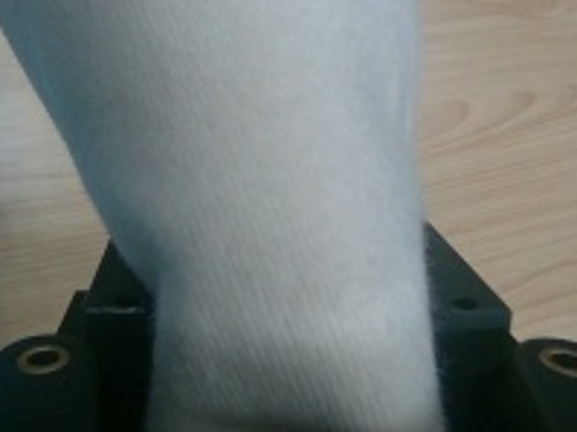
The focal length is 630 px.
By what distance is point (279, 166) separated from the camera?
0.214 feet

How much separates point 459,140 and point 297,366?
0.30 m

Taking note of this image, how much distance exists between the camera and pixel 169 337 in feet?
0.23

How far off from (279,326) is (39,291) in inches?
8.11

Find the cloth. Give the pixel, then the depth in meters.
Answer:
(245, 146), 0.065 meters

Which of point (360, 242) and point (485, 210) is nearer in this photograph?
point (360, 242)

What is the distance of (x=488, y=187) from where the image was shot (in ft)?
1.15

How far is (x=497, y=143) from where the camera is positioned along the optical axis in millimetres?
360

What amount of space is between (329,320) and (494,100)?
0.33m

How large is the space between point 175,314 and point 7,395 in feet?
0.06

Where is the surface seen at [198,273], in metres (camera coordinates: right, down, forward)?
(-0.010, 0.006, 0.067)

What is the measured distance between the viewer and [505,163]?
35.9 cm

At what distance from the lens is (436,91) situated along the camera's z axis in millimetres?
351

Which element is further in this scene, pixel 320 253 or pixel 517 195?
pixel 517 195

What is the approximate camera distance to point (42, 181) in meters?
0.25

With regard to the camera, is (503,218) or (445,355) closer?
(445,355)

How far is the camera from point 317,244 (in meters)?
0.07

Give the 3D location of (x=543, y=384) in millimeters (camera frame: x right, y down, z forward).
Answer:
(26, 17, 70)
